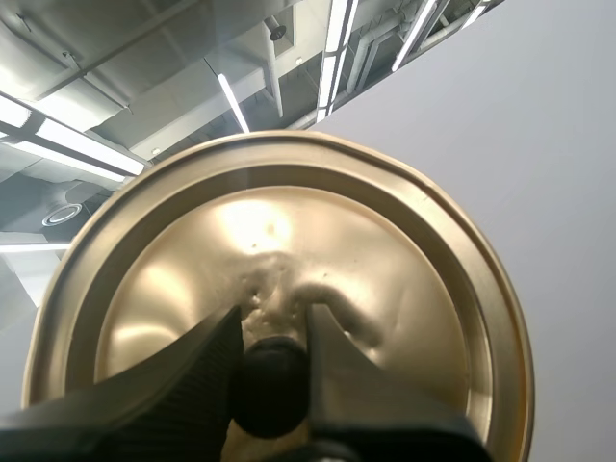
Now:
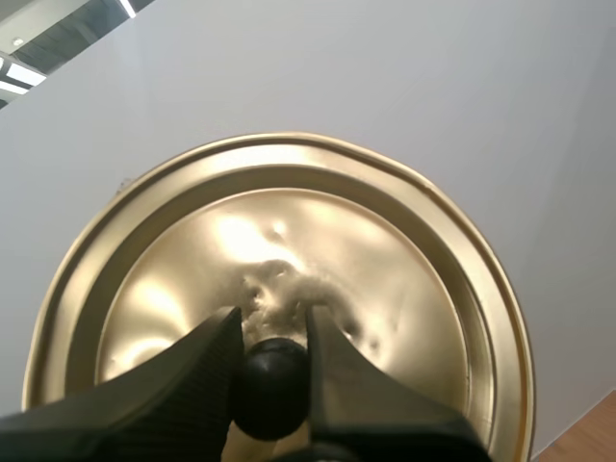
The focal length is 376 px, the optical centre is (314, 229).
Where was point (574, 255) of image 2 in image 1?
out of view
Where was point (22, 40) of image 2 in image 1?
[159, 150]
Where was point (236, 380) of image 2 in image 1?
on the gripper
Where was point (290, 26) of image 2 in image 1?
[386, 137]
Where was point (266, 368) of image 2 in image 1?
moved
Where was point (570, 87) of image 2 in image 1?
out of view
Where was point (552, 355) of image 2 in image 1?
out of view
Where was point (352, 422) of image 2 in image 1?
on the gripper
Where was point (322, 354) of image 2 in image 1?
on the gripper
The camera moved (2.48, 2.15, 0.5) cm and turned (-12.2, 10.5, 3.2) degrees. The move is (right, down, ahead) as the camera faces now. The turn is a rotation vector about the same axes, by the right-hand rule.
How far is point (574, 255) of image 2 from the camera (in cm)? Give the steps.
Same point in image 1: out of view, so can't triangulate
Estimated depth ≈ 48.9 cm
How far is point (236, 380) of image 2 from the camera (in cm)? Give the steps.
Same point in image 1: it moves with the camera, so can't triangulate
Estimated depth ≈ 11.4 cm
